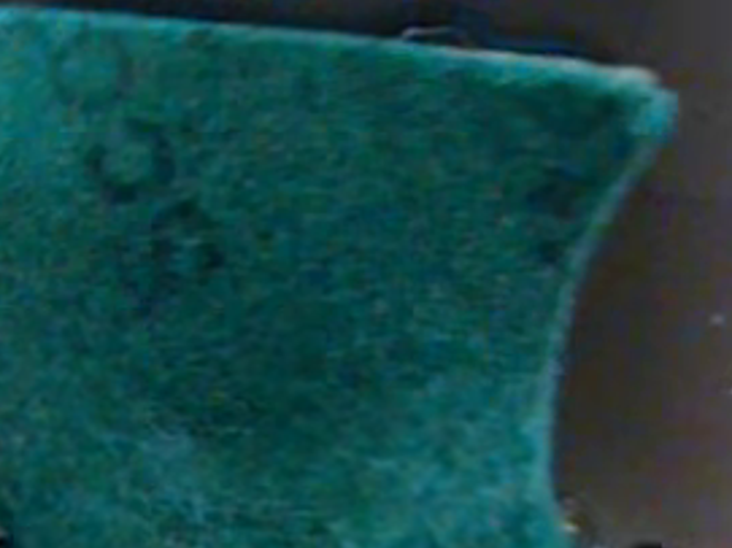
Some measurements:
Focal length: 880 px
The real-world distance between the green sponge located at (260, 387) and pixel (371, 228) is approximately 2 centimeters.
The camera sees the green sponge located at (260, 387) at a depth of 9 centimeters.
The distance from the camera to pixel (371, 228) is 8 centimeters.
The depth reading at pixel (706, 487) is 12 centimeters.
